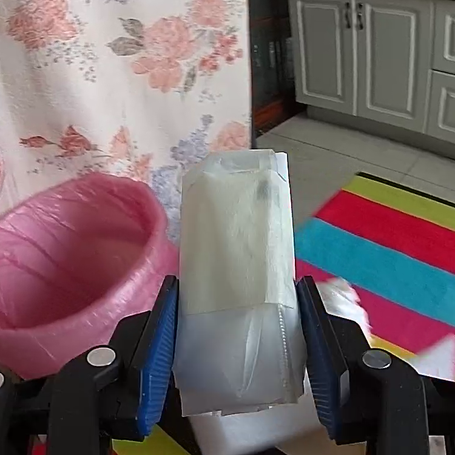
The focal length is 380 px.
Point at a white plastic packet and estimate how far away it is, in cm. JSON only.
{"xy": [239, 355], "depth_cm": 9.9}
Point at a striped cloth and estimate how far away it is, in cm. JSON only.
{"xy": [432, 270], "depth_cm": 34.5}
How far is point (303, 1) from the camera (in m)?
1.675
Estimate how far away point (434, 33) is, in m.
1.318
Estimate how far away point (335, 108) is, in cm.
191.1
